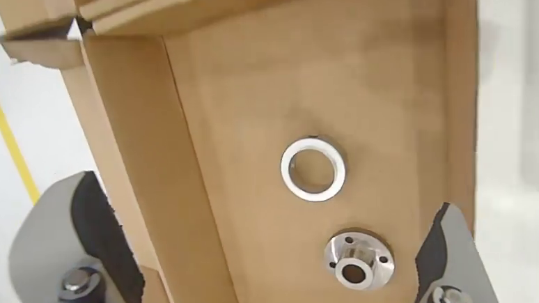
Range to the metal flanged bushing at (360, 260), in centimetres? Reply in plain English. The metal flanged bushing at (360, 260) sits 25.2 centimetres from the camera.
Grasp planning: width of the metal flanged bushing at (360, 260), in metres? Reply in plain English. The estimated width of the metal flanged bushing at (360, 260) is 0.056 metres.
